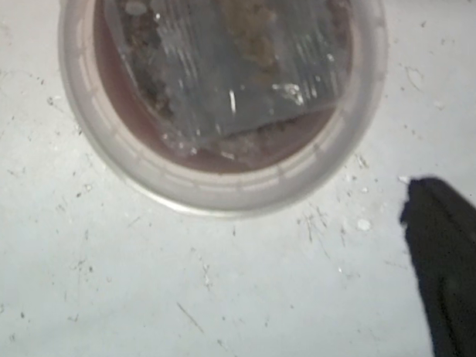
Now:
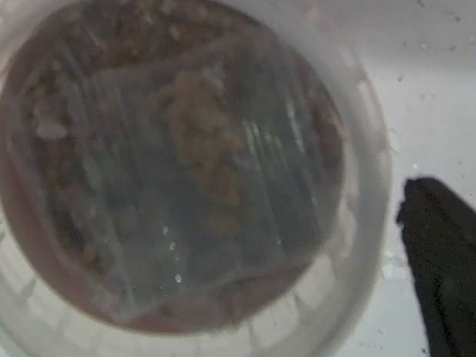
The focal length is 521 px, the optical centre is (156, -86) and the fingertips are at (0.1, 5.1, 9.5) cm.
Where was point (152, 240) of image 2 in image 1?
[207, 94]
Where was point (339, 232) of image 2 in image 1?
[348, 92]
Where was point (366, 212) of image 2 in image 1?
[367, 73]
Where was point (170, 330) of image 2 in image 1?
[215, 169]
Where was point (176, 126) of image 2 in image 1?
[227, 4]
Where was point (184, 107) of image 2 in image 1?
out of view
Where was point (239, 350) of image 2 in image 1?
[268, 180]
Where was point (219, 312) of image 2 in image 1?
[255, 151]
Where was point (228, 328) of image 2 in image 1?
[261, 168]
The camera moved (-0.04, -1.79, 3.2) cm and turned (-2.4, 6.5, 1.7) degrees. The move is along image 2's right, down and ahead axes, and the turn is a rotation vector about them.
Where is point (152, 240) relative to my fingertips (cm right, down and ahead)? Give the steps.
In image 1: (207, 94)
Lens distortion: small
With the camera's turn undone = (207, 94) rotated by (2.4, -6.5, -1.7) degrees = (152, 68)
Disparity in y = 68 − 240 = -172 px
Pixels from centre = 68 − (-86) = 154 px
Depth = (focal length × move down − pixels from centre × move ahead) / disparity = (521 × (-1.79) − 154 × 3.2) / (-172) = (-932.59 − 492.8) / (-172) = -1425.39 / (-172) = 8.3 cm
Right of the camera ≈ -0.1 cm
Down from the camera ≈ 4.9 cm
From the fingertips = (right, down, depth) − fingertips = (-0.1, 4.9, 8.3) − (0.1, 5.1, 9.5) = (-0.2, -0.2, -1.2) cm
If I closed now, would that point be between the fingertips? yes
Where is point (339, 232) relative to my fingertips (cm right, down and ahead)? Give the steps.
In image 1: (348, 92)
Lens distortion: small
With the camera's turn undone = (348, 92) rotated by (2.4, -6.5, -1.7) degrees = (286, 58)
Disparity in y = 58 − 232 = -174 px
Pixels from centre = 58 − (-86) = 144 px
Depth = (focal length × move down − pixels from centre × move ahead) / disparity = (521 × (-1.79) − 144 × 3.2) / (-174) = (-932.59 − 460.8) / (-174) = -1393.39 / (-174) = 8.0 cm
Right of the camera ≈ 2.8 cm
Down from the camera ≈ 4.6 cm
From the fingertips = (right, down, depth) − fingertips = (2.8, 4.6, 8.0) − (0.1, 5.1, 9.5) = (2.7, -0.5, -1.5) cm
If I closed now, would that point be between the fingertips? maybe
